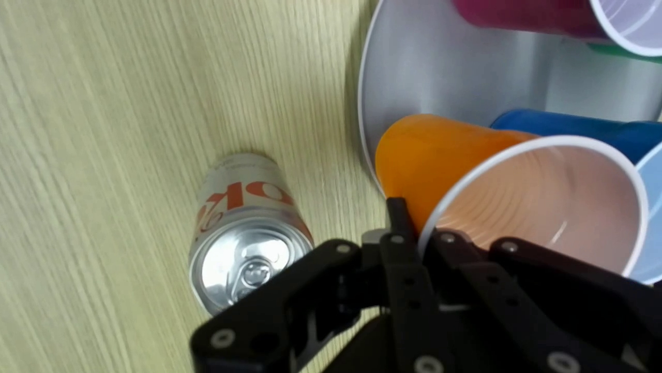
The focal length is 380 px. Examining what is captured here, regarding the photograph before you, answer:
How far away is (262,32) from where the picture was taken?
231mm

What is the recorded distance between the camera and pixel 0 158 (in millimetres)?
220

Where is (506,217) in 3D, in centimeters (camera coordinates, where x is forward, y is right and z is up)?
(20.5, 9.4, -1.7)

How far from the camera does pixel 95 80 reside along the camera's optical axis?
218 millimetres

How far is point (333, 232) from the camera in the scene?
29.2cm

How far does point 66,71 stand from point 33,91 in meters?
0.022

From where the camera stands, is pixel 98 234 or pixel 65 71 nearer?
pixel 65 71

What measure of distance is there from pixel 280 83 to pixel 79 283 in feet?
0.629

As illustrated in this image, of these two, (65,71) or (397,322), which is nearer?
(397,322)

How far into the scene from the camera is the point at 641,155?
0.163m

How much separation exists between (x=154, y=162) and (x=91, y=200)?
0.046 metres

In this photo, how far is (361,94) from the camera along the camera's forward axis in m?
0.247

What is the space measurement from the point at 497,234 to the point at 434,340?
14.8 cm

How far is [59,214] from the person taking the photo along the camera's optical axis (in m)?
0.239

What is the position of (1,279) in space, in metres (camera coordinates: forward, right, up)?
(0.244, -0.213, -0.060)

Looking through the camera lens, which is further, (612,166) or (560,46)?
(560,46)

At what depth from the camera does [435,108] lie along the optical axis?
0.898 feet

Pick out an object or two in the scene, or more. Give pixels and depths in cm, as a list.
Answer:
- grey plate (419, 68): 26.0 cm
- orange cup (429, 156): 16.1 cm
- silver Coke can (243, 178): 19.8 cm
